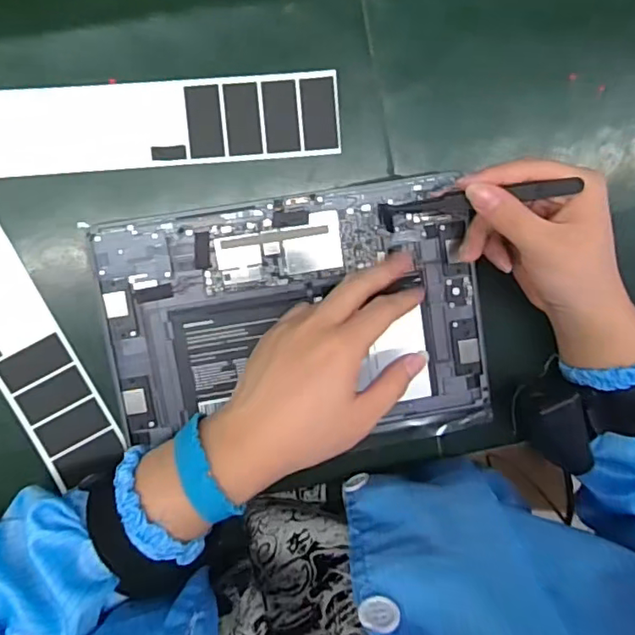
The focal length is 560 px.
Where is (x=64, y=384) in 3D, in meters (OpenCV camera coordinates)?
(-0.182, 0.048, 0.401)

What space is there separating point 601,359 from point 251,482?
0.240 metres

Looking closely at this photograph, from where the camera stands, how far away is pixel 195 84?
37.8 centimetres

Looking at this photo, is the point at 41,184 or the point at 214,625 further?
the point at 41,184

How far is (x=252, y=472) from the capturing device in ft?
1.030

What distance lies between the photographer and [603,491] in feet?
1.330

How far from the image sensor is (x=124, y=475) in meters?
0.327

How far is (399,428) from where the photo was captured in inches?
16.08

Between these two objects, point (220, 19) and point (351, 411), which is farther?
point (220, 19)

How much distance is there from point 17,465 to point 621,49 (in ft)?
1.750

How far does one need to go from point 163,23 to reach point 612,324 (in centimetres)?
35.8

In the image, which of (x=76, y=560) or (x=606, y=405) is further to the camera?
(x=606, y=405)

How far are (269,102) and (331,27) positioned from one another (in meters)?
0.067

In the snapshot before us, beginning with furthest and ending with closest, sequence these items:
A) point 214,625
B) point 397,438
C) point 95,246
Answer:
point 397,438
point 95,246
point 214,625

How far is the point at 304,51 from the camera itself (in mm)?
379

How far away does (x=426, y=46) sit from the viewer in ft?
1.300

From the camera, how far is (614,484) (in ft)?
1.318

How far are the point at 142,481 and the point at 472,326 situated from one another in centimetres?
23.9

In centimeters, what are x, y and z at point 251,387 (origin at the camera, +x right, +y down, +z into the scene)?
(-3.9, 4.1, 32.9)

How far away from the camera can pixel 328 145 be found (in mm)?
392

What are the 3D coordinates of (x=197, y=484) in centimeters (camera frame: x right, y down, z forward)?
(-6.5, 9.0, 30.6)

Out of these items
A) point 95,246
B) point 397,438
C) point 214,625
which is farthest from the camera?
point 397,438

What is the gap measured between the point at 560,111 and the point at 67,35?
35.6cm
